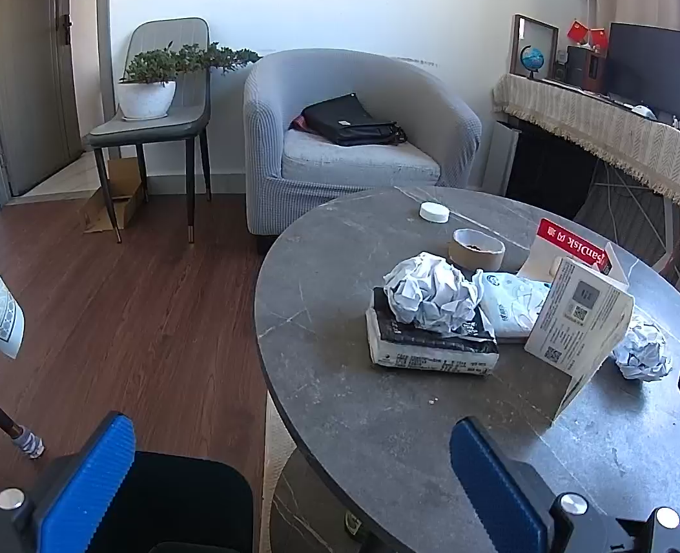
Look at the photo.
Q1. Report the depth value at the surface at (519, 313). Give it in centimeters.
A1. Approximately 25 cm.

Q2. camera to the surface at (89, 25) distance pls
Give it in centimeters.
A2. It's 188 cm away.

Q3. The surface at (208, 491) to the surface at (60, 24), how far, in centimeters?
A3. Looks like 284 cm.

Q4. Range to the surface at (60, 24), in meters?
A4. Somewhere near 1.71 m.

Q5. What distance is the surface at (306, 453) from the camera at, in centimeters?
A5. It's roughly 17 cm from the lens.

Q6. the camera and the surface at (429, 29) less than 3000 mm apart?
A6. Yes

